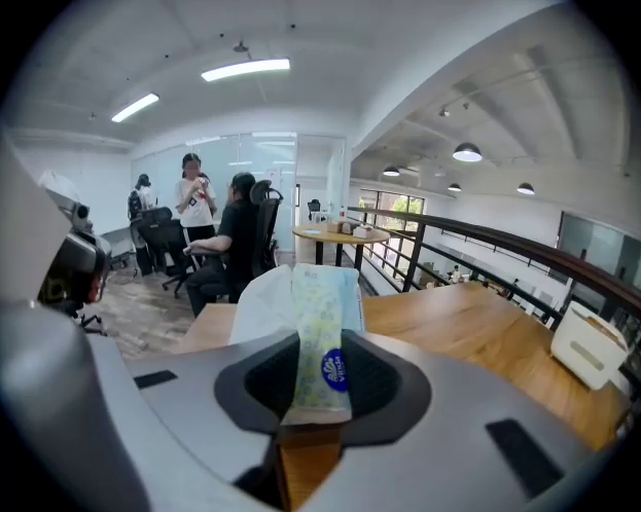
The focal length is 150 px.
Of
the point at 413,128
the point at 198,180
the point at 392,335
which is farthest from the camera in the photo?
the point at 413,128

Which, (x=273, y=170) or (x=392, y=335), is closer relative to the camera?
(x=392, y=335)

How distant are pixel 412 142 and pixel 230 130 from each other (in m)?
5.27

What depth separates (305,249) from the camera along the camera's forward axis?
11.950 ft

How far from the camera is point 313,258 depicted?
10.129 feet

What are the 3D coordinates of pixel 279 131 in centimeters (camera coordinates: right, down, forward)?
(-81.2, -244.5, 250.6)

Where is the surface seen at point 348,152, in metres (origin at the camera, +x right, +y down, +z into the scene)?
(0.559, -2.103, 2.785)

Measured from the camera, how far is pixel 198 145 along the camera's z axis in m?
2.38

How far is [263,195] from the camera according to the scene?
1062mm

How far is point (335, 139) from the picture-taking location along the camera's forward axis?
8.985ft

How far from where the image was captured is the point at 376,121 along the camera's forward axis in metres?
1.76

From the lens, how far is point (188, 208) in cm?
117.0

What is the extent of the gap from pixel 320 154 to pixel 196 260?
2946 mm

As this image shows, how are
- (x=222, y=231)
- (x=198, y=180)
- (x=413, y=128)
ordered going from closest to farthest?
(x=222, y=231)
(x=198, y=180)
(x=413, y=128)

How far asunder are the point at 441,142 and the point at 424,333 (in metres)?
6.11

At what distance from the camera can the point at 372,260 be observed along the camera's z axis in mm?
2466

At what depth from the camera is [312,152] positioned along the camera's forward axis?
2.86 meters

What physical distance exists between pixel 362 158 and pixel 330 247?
3.68 metres

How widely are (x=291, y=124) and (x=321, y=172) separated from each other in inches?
44.94

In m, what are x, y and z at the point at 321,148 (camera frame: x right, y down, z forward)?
(0.015, -2.223, 2.833)

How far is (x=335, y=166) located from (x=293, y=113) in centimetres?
138.8

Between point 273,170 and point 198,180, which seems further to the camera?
point 273,170

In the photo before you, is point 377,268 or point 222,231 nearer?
point 222,231
